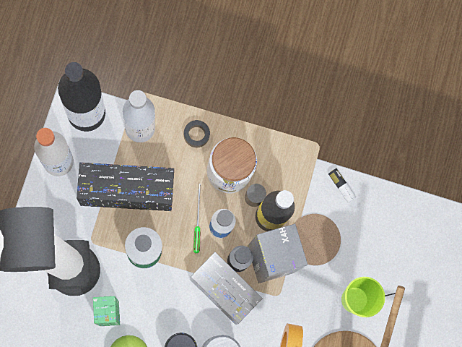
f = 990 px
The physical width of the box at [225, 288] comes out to 0.07 m.
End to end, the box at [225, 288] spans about 0.12 m.
